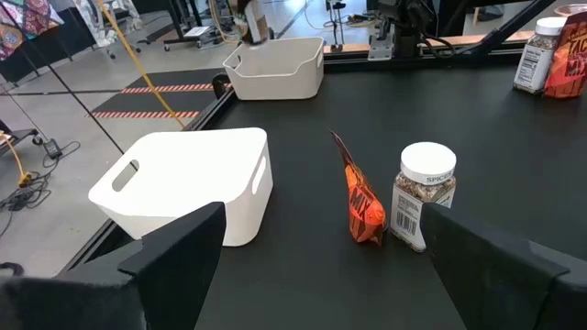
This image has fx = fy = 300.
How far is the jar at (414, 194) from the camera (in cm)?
26.4
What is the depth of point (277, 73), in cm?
69.0
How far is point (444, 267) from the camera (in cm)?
9.2
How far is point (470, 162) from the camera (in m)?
0.393
